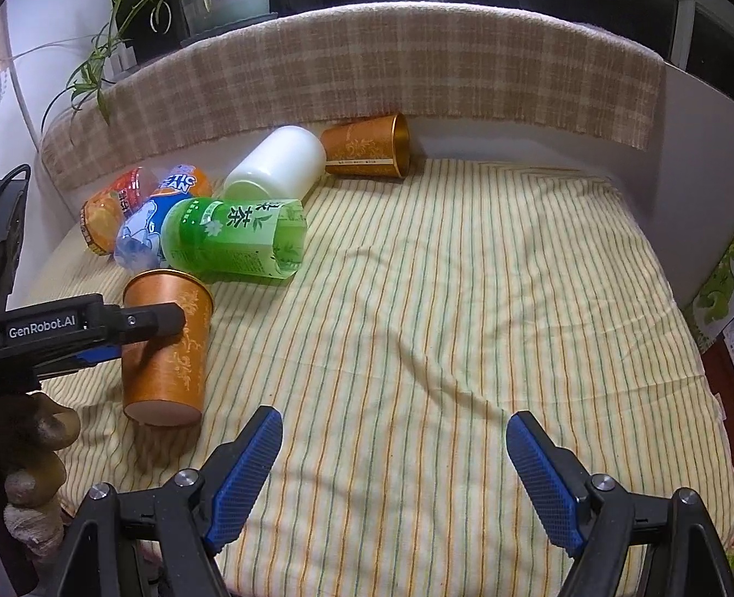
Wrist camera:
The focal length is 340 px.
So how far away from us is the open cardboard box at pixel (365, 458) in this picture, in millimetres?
not in view
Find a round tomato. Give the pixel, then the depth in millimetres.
not found
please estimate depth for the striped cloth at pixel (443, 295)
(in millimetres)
about 231 mm
